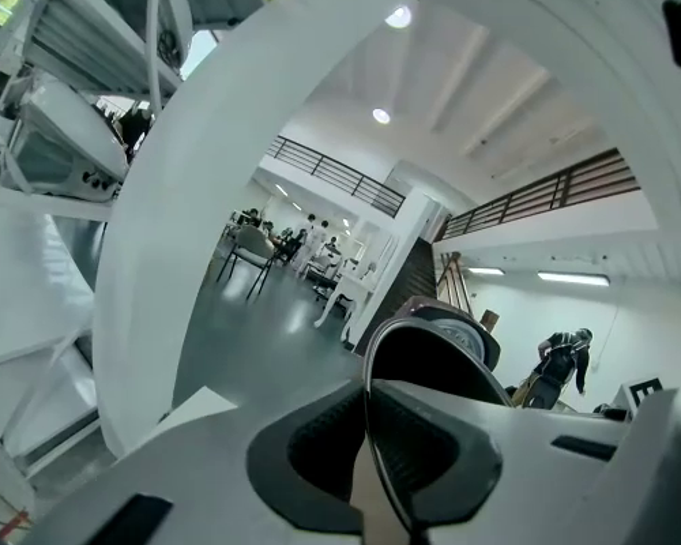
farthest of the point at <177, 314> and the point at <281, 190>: The point at <281, 190>
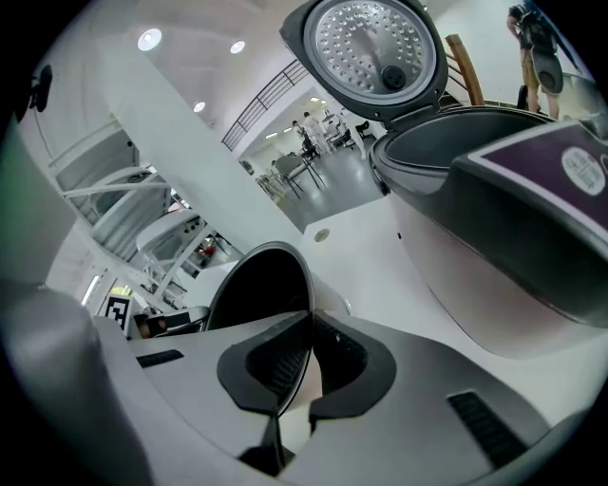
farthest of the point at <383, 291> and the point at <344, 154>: The point at <344, 154>
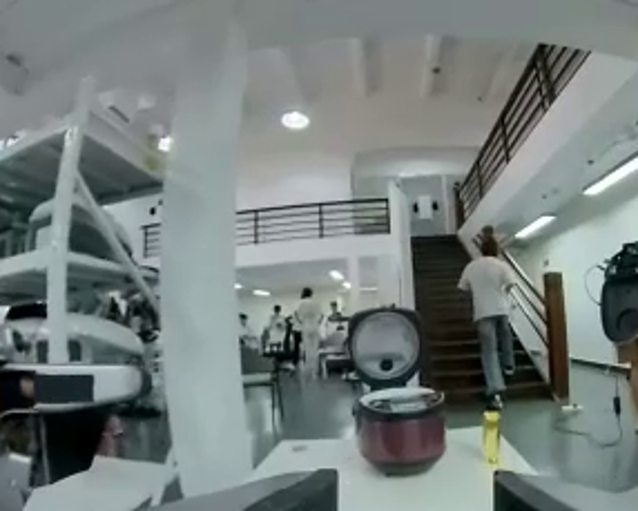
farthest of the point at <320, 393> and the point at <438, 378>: The point at <320, 393>
